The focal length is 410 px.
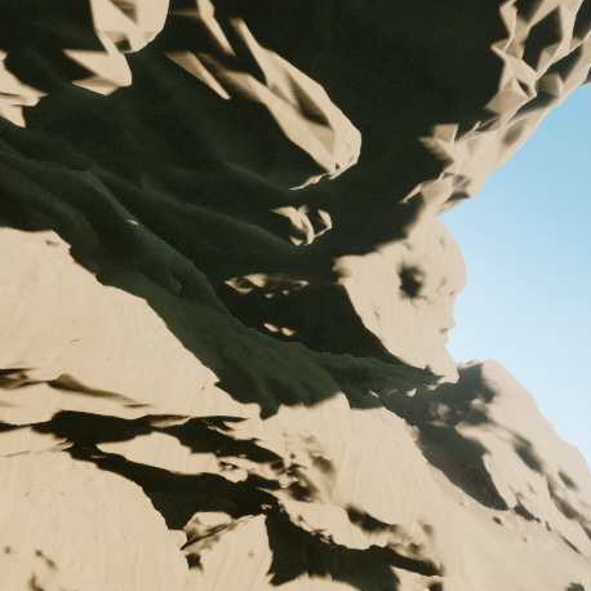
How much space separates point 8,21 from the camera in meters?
10.5

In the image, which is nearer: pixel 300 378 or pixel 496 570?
pixel 300 378

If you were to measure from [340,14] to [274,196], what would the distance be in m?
6.78

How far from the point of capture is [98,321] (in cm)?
1407

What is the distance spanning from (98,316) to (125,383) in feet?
7.68

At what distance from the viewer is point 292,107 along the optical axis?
45.3ft

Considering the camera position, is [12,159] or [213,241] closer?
[12,159]

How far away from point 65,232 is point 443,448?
219ft

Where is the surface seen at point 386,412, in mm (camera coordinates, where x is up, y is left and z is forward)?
(-13263, -10437, 44761)

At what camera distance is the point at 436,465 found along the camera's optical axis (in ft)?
197

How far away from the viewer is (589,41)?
17993 mm

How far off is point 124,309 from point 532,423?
253ft

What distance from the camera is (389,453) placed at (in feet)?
88.3

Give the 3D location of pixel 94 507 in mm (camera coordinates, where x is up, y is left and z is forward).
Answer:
(-6417, 5921, 12677)

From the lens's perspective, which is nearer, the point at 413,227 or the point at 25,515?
the point at 25,515

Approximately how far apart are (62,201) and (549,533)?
234 ft

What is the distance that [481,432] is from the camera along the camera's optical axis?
6603cm

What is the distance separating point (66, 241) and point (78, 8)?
8.40 metres

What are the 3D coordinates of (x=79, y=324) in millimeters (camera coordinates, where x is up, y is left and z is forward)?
(-952, 6405, 13259)

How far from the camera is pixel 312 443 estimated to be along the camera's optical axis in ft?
67.3

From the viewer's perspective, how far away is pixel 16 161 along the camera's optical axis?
17.8 metres

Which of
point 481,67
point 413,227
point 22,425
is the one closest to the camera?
point 22,425

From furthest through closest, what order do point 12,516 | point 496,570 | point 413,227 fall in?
point 496,570
point 413,227
point 12,516
